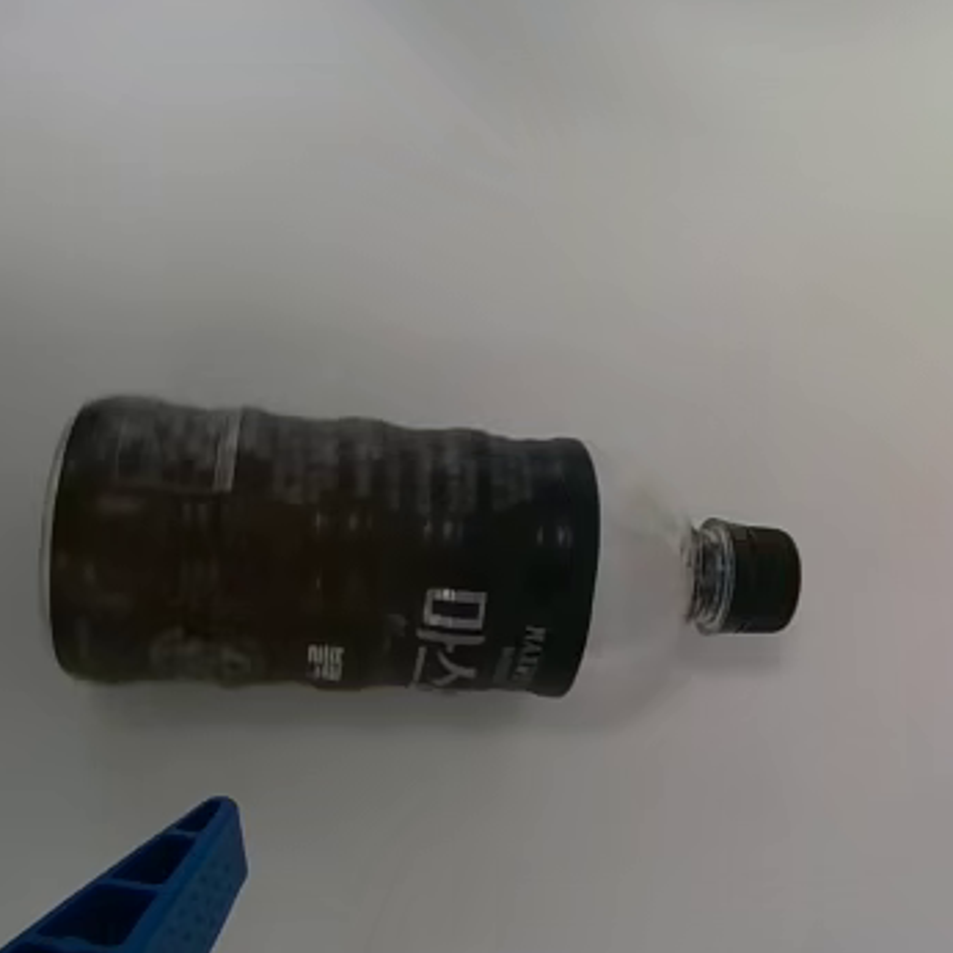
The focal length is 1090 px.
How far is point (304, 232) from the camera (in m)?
0.345
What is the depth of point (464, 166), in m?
0.372
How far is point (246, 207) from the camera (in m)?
0.342
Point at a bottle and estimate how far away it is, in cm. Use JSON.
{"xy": [150, 538], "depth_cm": 23.4}
